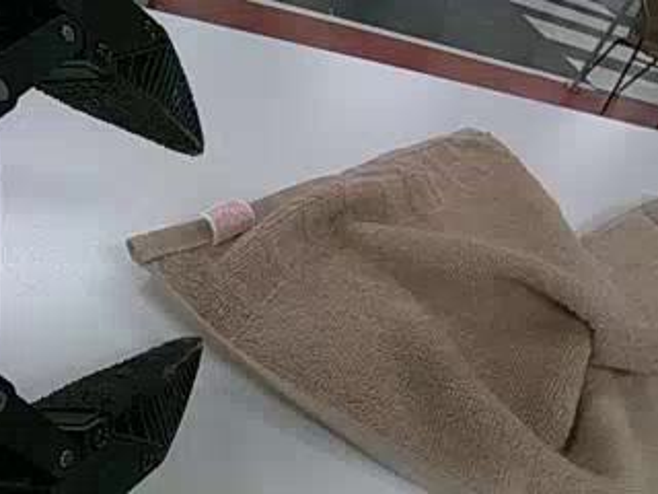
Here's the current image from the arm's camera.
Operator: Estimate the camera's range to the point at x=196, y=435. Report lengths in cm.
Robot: about 21.6 centimeters
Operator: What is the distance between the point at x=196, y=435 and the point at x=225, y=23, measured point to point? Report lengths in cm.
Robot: about 253.7 centimeters
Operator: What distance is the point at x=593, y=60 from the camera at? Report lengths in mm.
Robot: about 3166 millimeters
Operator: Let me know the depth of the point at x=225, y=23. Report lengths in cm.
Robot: about 236.9 centimeters
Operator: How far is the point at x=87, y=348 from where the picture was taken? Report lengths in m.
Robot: about 0.238 meters
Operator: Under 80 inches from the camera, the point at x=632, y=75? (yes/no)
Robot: no
